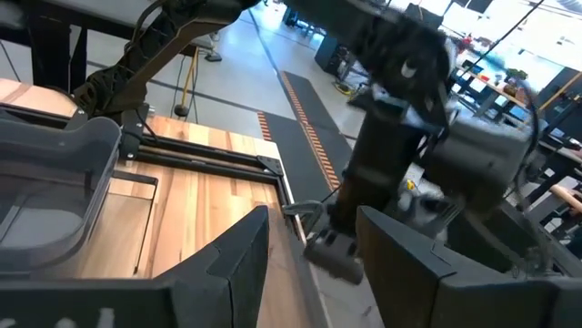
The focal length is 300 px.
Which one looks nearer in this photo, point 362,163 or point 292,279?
point 362,163

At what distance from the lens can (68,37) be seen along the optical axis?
0.758 metres

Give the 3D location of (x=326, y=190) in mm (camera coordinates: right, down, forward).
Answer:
(314, 212, 2493)

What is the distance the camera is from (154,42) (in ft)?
1.313

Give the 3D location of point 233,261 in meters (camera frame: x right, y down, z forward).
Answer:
(-0.012, 0.021, 0.065)

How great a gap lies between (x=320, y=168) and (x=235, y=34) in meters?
3.473

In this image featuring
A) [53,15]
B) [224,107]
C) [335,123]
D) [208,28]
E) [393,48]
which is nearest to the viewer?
[393,48]

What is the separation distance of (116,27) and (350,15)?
2.439 ft

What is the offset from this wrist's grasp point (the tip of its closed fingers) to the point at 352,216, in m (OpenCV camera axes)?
(0.056, 0.034, 0.200)

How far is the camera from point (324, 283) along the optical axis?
0.547m

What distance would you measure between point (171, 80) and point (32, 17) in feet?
7.295

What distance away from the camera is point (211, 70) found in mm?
3511

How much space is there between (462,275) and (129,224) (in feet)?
1.696

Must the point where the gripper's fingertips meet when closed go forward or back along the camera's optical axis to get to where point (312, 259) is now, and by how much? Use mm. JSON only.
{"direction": "forward", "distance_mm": 168}

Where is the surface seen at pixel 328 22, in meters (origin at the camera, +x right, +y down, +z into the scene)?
(0.037, -0.132, 0.275)

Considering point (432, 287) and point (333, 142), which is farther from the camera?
point (333, 142)

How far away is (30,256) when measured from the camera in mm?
169

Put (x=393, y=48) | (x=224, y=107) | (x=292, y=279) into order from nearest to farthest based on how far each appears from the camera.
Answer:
(x=393, y=48) → (x=292, y=279) → (x=224, y=107)

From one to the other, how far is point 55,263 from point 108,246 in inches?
11.58

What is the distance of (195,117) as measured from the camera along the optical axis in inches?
102.43

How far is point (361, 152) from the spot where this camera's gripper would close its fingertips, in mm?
193

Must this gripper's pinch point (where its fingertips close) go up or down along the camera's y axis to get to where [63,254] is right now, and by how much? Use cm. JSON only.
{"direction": "down", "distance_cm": 3.5}

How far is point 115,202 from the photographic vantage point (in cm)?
49.9

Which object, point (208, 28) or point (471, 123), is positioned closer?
point (471, 123)

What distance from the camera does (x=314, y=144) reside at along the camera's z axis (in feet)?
10.102

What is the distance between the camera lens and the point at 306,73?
5.031 meters

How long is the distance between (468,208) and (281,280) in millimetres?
353
